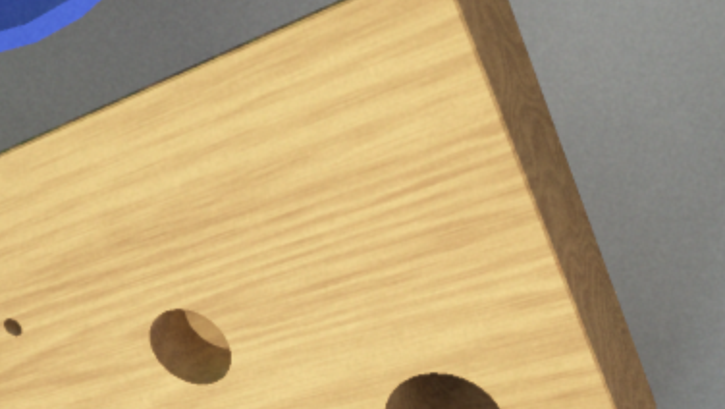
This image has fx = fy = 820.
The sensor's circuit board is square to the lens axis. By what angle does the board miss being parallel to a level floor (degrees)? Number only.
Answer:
29
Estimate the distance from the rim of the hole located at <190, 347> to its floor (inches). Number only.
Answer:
0.5
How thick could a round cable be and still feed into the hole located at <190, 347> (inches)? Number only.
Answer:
0.7
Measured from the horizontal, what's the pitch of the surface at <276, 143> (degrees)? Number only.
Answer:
0
